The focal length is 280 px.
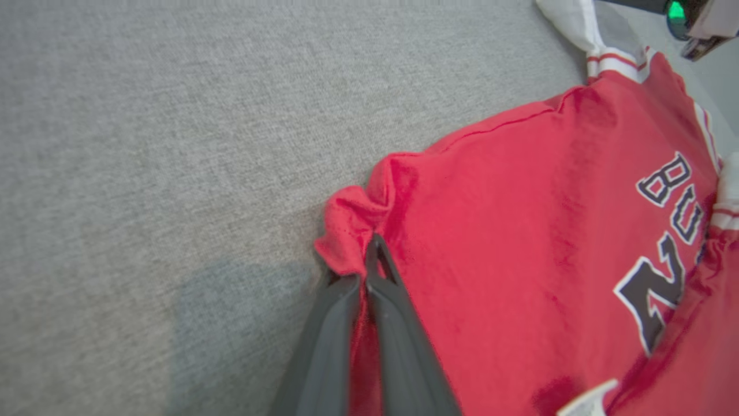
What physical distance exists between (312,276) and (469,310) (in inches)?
2.15

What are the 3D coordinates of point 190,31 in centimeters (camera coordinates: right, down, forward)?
(-6.5, -6.2, 10.1)

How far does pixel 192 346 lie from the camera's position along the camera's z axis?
2.76 inches

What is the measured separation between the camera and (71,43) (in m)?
0.085

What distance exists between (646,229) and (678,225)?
0.031 m

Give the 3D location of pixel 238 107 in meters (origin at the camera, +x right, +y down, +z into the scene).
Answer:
(-0.044, -0.032, 0.097)

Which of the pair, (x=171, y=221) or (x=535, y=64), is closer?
(x=171, y=221)

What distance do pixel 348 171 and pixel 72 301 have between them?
3.23 inches

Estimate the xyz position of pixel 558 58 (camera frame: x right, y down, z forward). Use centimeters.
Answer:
(13.0, -9.8, 18.8)

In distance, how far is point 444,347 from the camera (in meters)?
0.090

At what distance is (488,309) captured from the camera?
9.9cm

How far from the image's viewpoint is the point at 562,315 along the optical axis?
0.345ft

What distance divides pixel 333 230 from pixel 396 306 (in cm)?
3.2

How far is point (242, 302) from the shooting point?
78mm

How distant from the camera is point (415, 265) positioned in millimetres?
95

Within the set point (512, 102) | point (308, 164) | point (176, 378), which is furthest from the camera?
point (512, 102)

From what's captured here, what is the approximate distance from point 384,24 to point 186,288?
139 mm

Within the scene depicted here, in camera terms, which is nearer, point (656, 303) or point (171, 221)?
point (171, 221)

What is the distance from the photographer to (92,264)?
68 mm

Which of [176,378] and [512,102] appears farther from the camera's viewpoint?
[512,102]

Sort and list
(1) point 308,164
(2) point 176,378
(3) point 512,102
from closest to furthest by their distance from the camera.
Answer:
(2) point 176,378 < (1) point 308,164 < (3) point 512,102

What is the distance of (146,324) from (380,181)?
77mm

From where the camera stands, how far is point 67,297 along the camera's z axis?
0.211ft
